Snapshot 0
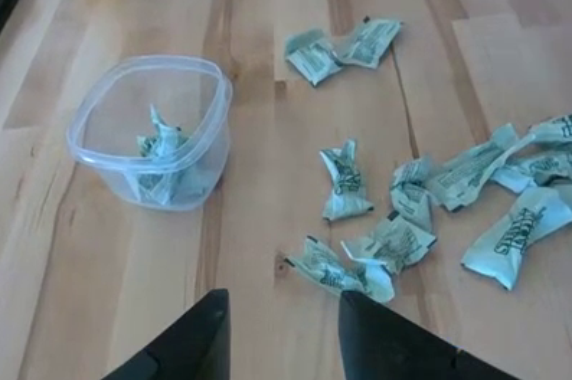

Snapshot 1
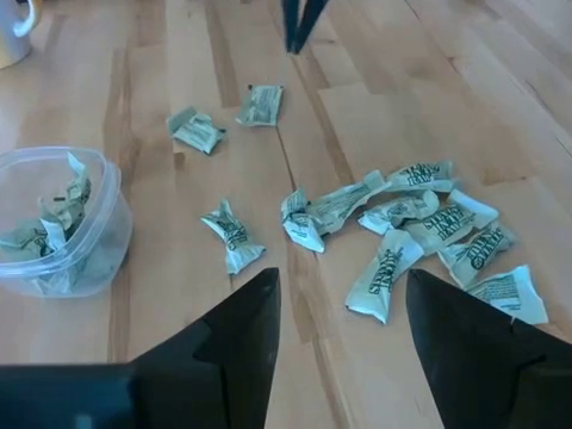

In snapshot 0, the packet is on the right.
